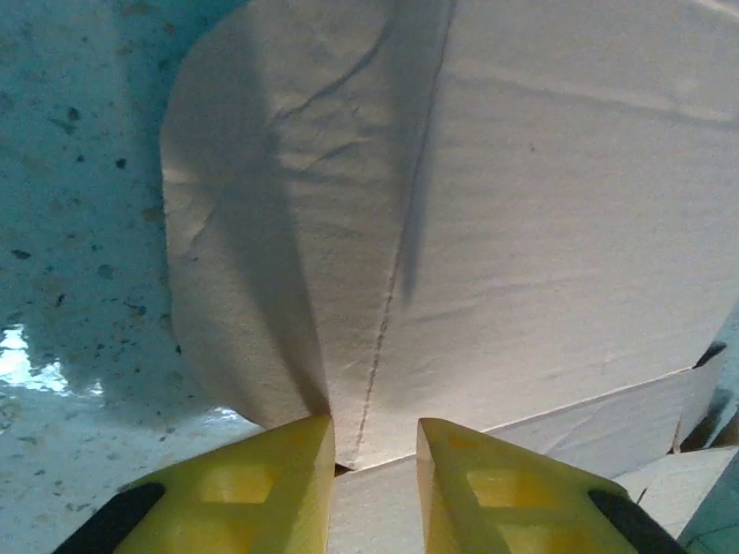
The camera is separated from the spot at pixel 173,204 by 2.7 inches.
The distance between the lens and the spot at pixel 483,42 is 2.9 inches.
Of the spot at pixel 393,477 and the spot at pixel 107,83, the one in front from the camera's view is the spot at pixel 107,83.
